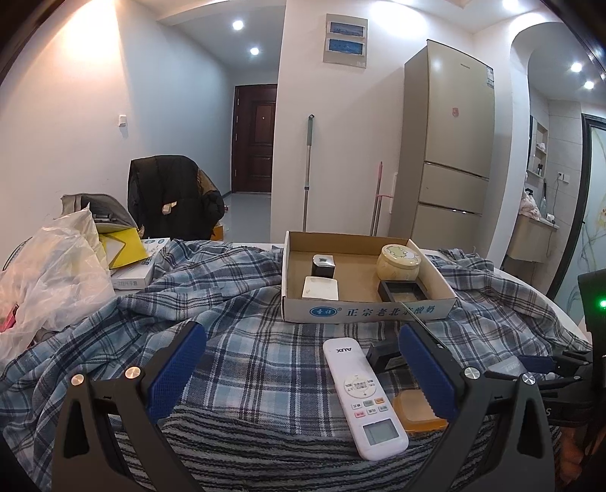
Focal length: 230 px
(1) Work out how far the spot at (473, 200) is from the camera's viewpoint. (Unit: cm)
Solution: 118 cm.
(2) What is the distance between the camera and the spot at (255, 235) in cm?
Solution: 246 cm.
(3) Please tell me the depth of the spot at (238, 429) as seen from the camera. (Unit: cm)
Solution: 13 cm.
